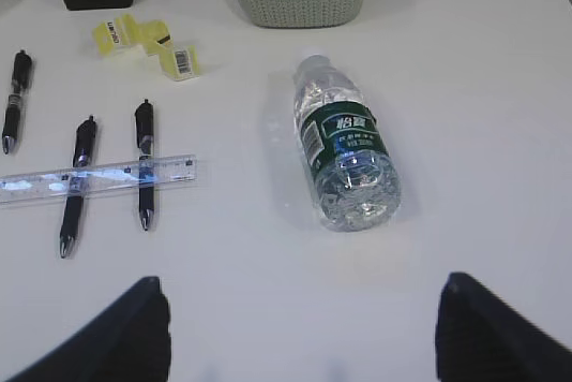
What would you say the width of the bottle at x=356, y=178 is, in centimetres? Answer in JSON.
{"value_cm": 5.6}
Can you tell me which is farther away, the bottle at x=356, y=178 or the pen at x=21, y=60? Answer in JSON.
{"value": "pen"}
